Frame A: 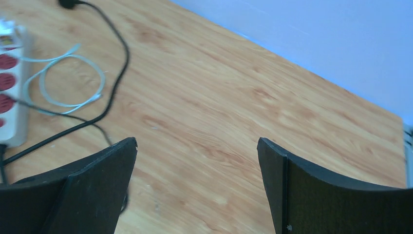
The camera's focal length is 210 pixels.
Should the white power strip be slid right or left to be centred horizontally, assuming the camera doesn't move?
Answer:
right
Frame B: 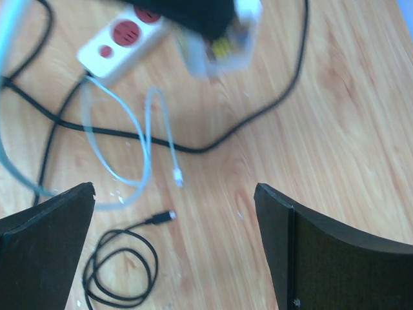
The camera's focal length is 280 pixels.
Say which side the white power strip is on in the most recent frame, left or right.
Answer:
left
